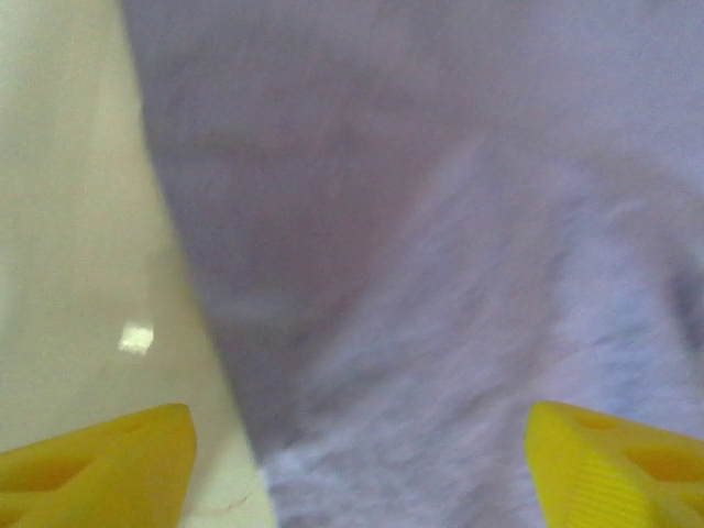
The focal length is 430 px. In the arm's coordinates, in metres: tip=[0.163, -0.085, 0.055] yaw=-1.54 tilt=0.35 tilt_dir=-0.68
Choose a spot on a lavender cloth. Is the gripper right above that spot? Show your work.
Lavender cloth: at (436, 202)
Going straight down, the gripper lands at: (328, 352)
Gap right in the picture ≈ 0.033 m
Gap up in the picture ≈ 0.045 m
Picture right, in the arm's axes = (cos(yaw), sin(yaw)) = (cos(-1.54), sin(-1.54)) = (0.031, -1.000)
Picture up, in the arm's axes = (-sin(yaw), cos(yaw)) = (1.000, 0.031)
Move = gap right × picture right + gap up × picture up = 0.033 × (0.031, -1.000) + 0.045 × (1.000, 0.031) = (0.046, -0.032) m
New position = tip + move = (0.163, -0.085) + (0.046, -0.032) = (0.209, -0.117) m
Length of the move = √(0.046² + (-0.032)²) = 0.056 m
Lined up (within 0.02 m)? 0.056 ≥ 0.02, so no
